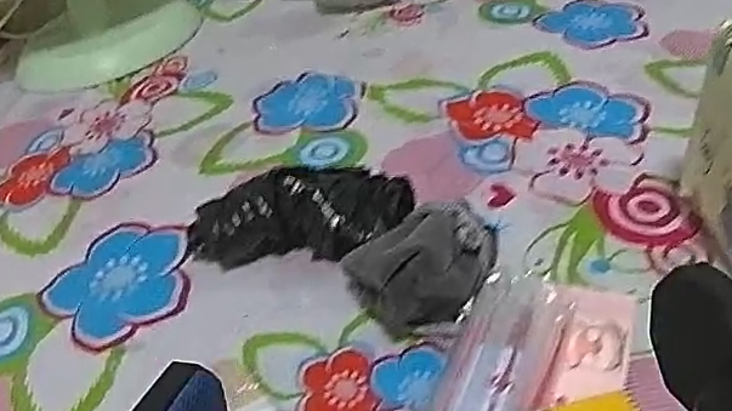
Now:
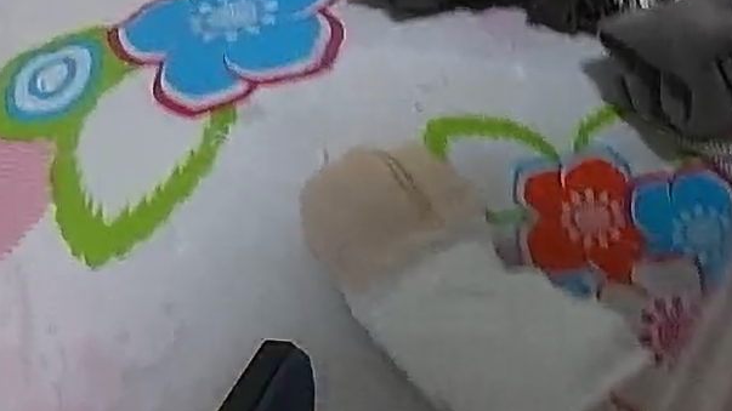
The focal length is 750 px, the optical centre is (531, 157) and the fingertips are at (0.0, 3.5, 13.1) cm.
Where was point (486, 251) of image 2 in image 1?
out of view
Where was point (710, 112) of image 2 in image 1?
[402, 309]
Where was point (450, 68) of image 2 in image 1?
[260, 300]
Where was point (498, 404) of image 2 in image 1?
out of view
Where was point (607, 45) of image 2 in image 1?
[347, 272]
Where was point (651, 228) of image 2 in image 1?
[384, 390]
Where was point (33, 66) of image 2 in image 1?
out of view
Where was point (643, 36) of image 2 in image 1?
[358, 265]
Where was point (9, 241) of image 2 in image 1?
out of view
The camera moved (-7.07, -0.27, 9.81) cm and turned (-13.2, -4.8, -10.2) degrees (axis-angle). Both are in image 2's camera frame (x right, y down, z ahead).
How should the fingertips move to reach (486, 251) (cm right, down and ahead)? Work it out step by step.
Match in image 1: out of view, so can't triangulate
Depth ~ 15.9 cm
Right of the camera = (x - centre x) * depth / focal length = (486 - 531) * 15.9 / 750 = -1.0 cm
Down from the camera = (y - centre y) * depth / focal length = (251 - 157) * 15.9 / 750 = 2.0 cm
Offset = (right, down, depth) - fingertips = (-1.0, 2.0, 15.9) - (0.0, 3.5, 13.1) = (-1.0, -1.5, 2.8) cm
Between the fingers? no
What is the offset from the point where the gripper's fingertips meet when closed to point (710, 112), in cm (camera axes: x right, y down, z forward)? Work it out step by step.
Match in image 1: (402, 309)
Lens distortion: small
With the camera's turn undone = (402, 309) rotated by (13.2, 4.8, 10.2) degrees = (458, 115)
Disparity in x = 458 - 710 = -252 px
Pixels from centre = 458 - 531 = -73 px
Depth = (focal length * move right - pixels from centre * move ahead) / disparity = (750 * (-7.07) - (-73) * 9.81) / (-252) = (-5302.5 - (-716.13)) / (-252) = -4586.37 / (-252) = 18.2 cm
Right of the camera ~ 4.5 cm
Down from the camera ~ -1.1 cm
Offset = (right, down, depth) - fingertips = (4.5, -1.1, 18.2) - (0.0, 3.5, 13.1) = (4.5, -4.6, 5.1) cm
Between the fingers? no
